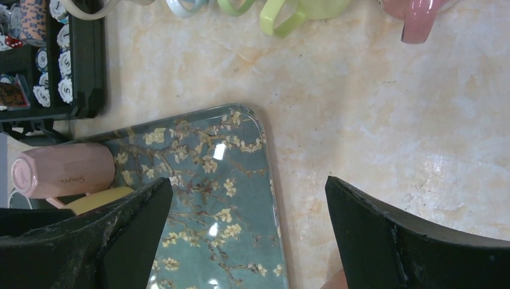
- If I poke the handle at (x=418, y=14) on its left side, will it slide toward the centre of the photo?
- no
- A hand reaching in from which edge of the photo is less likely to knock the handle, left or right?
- left
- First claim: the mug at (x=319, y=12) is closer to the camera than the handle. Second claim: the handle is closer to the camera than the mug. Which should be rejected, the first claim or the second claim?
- the first claim
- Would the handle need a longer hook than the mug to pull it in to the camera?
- no
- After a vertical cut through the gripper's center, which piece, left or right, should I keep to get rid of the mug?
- left
